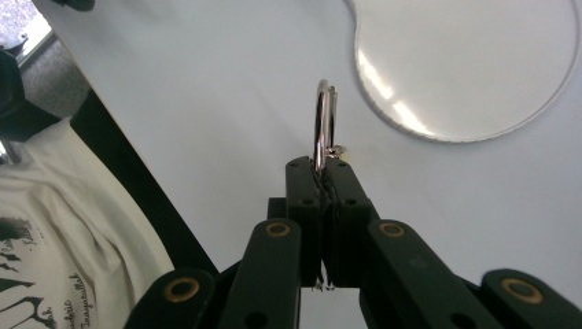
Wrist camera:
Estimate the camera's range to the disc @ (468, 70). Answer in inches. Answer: Looks like 9.5 inches.
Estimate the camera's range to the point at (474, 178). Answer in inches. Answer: Looks like 9.8 inches.
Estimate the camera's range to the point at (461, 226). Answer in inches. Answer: Looks like 9.8 inches.
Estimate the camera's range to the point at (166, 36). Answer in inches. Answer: Looks like 12.2 inches.
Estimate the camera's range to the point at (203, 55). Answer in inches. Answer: Looks like 11.8 inches.
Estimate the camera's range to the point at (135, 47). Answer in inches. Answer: Looks like 12.5 inches.
